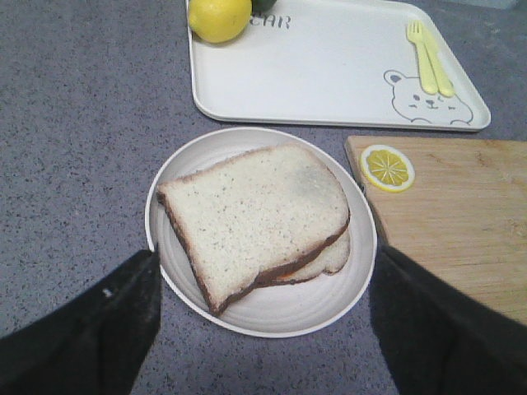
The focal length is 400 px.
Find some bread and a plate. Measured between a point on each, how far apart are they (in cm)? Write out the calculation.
Bread: pixel (255, 216), depth ≈ 31.4 cm
Plate: pixel (299, 309), depth ≈ 32.3 cm
Offset in the image plane ≈ 8.3 cm
Depth offset = 32.3 - 31.4 = 0.9 cm
Straight-line distance = √(offset in the image plane² + depth offset²) = √(8.3² + 0.9²) = 8.3 cm
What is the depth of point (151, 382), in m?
0.275
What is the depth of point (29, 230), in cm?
31.9
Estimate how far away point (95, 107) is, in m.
0.407
